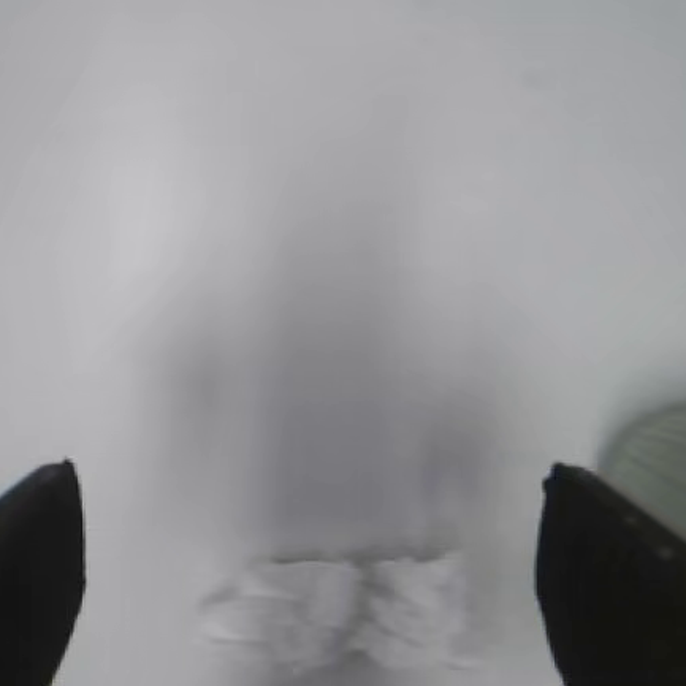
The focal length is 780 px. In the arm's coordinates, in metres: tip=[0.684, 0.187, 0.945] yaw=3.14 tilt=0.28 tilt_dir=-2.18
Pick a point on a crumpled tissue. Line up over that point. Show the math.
Crumpled tissue: pixel (333, 607)
Going straight down, the gripper lands at: (229, 349)
Error right in the picture: about 0.036 m
Error up in the picture: about -0.092 m
Picture right, in the arm's axes = (cos(yaw), sin(yaw)) = (cos(3.14), sin(3.14)) = (-1.000, 0.002)
Picture up, in the arm's axes = (-sin(yaw), cos(yaw)) = (-0.002, -1.000)
Move = error right * picture right + error up * picture up = 0.036 * (-1.000, 0.002) + (-0.092) * (-0.002, -1.000) = (-0.036, 0.092) m
Target = tip + move = (0.684, 0.187) + (-0.036, 0.092) = (0.648, 0.279) m
Length of the move = sqrt((-0.036)^2 + 0.092^2) = 0.099 m
Lined up to begin with (within 0.02 m)? 0.099 >= 0.02, so no
